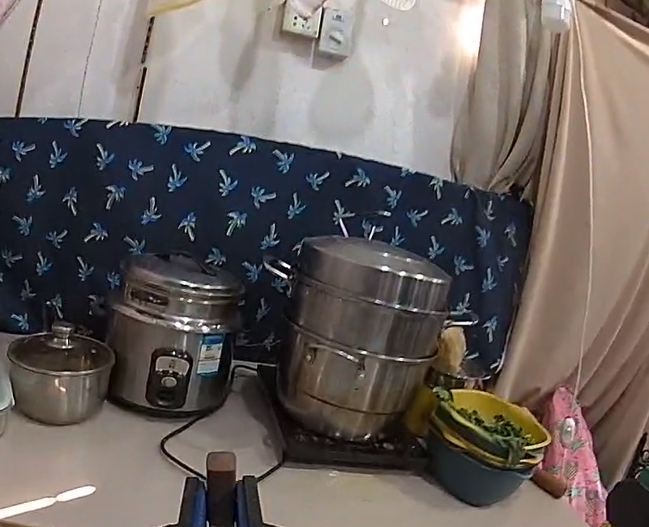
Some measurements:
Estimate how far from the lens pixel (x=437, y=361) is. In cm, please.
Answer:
99.7 cm
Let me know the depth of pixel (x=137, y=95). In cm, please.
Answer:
106.3 cm
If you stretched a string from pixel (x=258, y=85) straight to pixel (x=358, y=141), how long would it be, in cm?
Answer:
28.2 cm
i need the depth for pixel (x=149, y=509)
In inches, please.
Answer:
22.4 in
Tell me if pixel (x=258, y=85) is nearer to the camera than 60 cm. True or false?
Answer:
False
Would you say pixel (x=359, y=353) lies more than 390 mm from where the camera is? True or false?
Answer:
True
